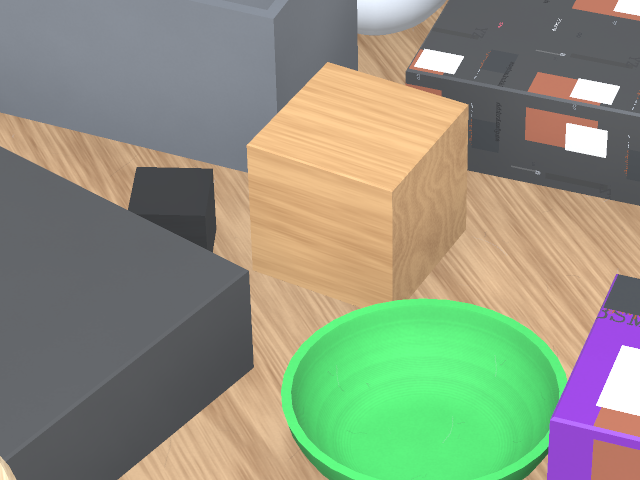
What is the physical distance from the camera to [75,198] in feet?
2.561

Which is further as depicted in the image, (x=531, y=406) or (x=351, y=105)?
(x=351, y=105)

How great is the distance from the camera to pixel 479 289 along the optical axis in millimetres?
805

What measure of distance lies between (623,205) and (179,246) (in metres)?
0.166

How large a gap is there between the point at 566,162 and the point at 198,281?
15.5 cm

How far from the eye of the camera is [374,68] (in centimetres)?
90.5

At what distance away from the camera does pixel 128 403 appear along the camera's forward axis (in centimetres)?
72.7

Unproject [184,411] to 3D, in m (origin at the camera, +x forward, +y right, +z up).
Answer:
(0.753, -0.041, -0.052)

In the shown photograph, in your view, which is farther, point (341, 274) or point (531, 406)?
point (341, 274)

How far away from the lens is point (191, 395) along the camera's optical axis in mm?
753

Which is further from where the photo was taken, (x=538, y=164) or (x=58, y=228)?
(x=538, y=164)

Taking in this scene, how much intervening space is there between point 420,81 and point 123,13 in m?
0.103

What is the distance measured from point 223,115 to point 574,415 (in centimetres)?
24.1

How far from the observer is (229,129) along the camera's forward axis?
0.848 m

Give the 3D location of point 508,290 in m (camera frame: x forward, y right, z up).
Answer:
(0.804, 0.061, -0.016)

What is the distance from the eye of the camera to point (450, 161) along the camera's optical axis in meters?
0.798

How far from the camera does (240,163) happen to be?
33.69 inches
